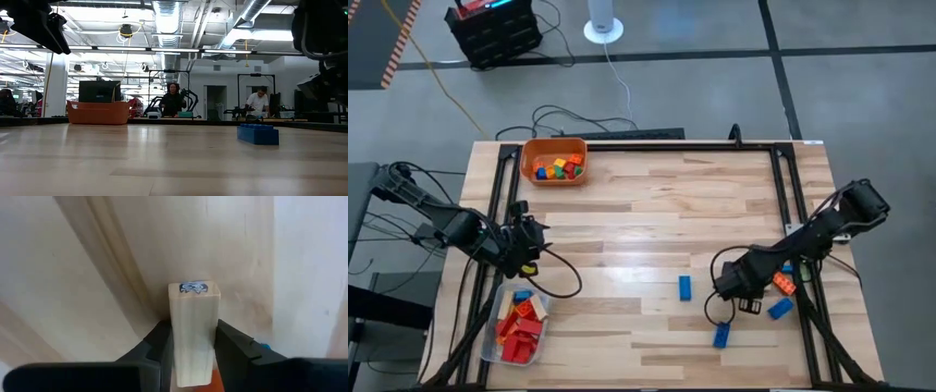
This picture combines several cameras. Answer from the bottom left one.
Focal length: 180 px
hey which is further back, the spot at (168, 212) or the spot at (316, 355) spot at (316, 355)
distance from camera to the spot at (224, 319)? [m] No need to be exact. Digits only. 0.10
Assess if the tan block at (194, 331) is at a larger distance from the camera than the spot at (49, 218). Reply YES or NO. YES
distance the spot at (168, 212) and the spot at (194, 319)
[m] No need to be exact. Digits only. 0.05
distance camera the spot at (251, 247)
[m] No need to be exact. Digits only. 0.08
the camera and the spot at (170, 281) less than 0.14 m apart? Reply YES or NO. YES
